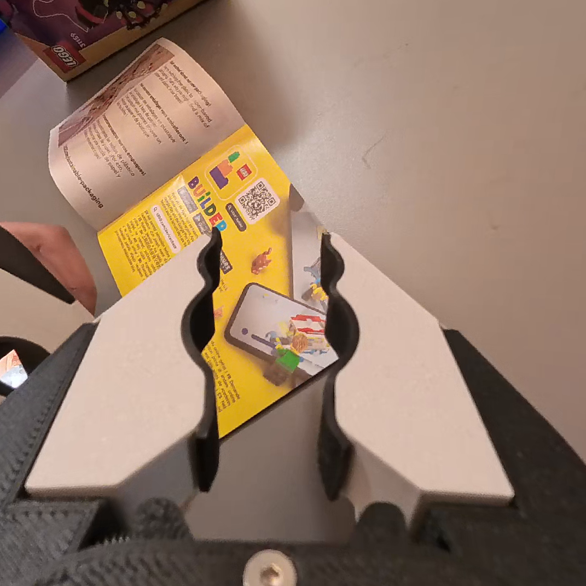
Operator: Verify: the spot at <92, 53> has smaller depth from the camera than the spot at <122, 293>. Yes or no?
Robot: No.
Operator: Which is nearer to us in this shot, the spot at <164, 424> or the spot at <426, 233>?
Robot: The spot at <164, 424>.
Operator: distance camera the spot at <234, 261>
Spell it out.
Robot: Two hundred ten millimetres.
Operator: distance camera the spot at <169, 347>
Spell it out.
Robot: Eighty-six millimetres.
